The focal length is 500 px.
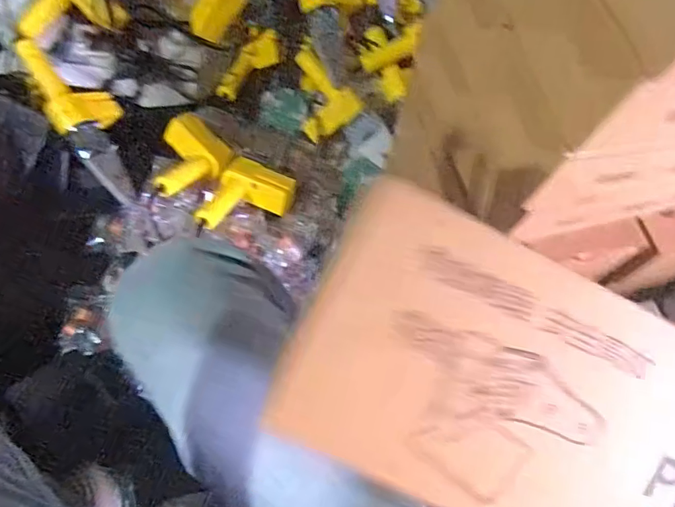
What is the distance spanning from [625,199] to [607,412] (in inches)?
10.77

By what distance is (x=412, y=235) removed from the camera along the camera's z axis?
215 mm

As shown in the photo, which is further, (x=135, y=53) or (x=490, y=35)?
(x=135, y=53)

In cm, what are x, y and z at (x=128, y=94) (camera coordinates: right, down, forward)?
(-35.1, -26.7, 83.7)

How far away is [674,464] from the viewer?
236 millimetres

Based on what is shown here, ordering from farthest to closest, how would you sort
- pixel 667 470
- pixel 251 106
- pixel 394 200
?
pixel 251 106 > pixel 667 470 > pixel 394 200

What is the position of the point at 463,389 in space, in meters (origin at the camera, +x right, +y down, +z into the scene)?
(0.058, 0.062, 0.228)

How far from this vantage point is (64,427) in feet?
2.332

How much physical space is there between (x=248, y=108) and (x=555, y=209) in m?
0.701

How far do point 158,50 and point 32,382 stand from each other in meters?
0.548

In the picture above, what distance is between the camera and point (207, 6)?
837 millimetres

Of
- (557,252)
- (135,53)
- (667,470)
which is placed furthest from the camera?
(135,53)

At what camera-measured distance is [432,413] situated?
23.0 centimetres

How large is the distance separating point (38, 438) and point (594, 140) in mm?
759

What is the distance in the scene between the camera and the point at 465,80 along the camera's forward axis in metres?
0.470

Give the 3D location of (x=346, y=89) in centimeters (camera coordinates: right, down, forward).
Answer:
(1.6, -29.2, 88.7)

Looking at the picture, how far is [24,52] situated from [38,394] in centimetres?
50.0

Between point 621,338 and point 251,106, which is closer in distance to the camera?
point 621,338

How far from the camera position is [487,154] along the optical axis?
1.509ft

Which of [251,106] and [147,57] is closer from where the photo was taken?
[147,57]

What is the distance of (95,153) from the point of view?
2.559 feet

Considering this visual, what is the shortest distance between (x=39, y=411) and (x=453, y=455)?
2.166ft

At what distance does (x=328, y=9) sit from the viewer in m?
0.835
